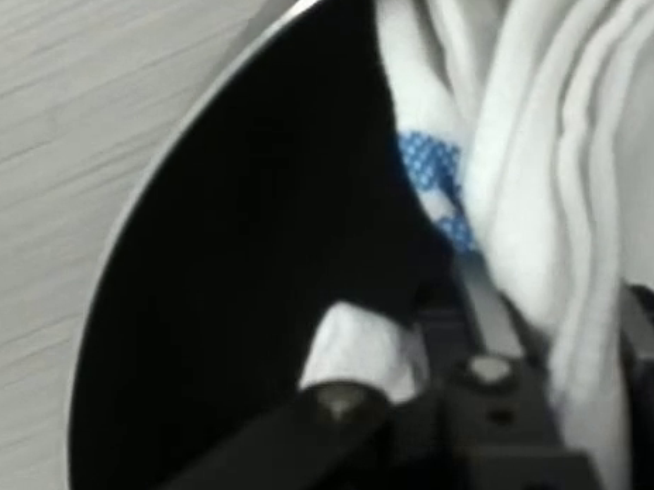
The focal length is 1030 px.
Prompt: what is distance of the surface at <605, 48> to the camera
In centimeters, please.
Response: 15.4 centimeters

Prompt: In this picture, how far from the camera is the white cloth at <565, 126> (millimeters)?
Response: 156 millimeters

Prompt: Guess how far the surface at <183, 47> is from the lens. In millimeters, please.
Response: 269 millimeters

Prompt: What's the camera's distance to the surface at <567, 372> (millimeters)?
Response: 149 millimeters

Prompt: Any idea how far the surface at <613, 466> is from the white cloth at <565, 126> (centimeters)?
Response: 5.1 centimeters

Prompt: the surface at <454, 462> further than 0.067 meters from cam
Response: yep

